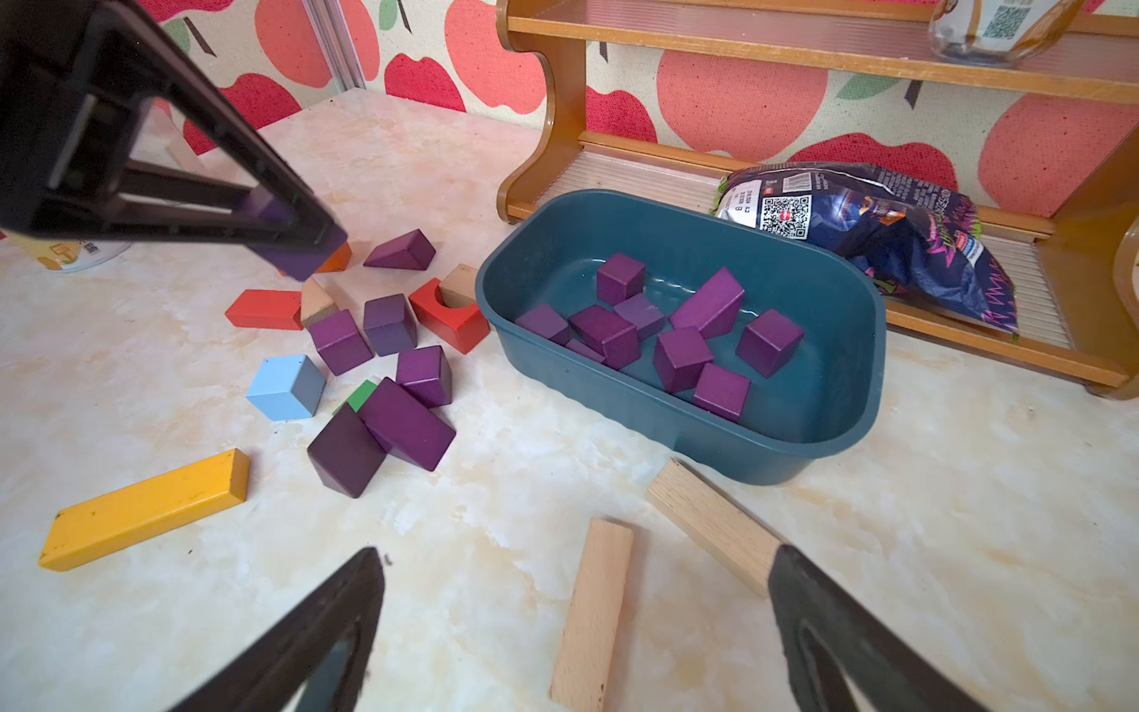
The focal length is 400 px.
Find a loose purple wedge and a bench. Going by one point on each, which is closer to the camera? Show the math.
Loose purple wedge: at (400, 250), depth: about 36.9 cm
Bench: at (524, 481), depth: about 24.9 cm
Depths: 24.9 < 36.9
Answer: bench
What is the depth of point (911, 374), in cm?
29.2
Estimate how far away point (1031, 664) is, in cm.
18.5
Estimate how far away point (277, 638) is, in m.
0.069
